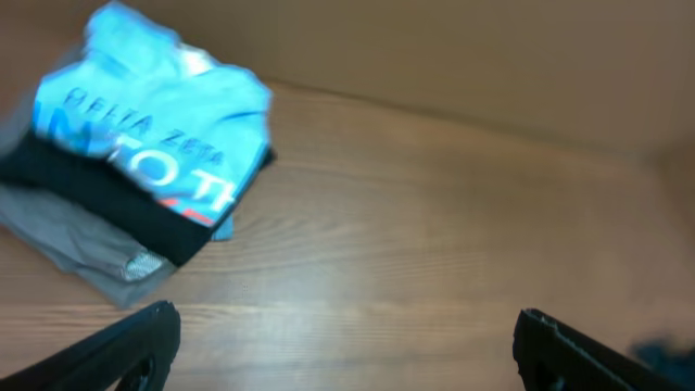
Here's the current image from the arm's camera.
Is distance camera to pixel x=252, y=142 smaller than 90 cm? yes
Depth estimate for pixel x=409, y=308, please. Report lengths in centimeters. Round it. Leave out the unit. 54
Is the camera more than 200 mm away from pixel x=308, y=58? yes
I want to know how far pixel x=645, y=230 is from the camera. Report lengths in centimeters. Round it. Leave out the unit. 85
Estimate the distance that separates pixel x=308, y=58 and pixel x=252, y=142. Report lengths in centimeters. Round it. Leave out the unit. 24
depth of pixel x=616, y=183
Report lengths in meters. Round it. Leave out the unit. 0.89
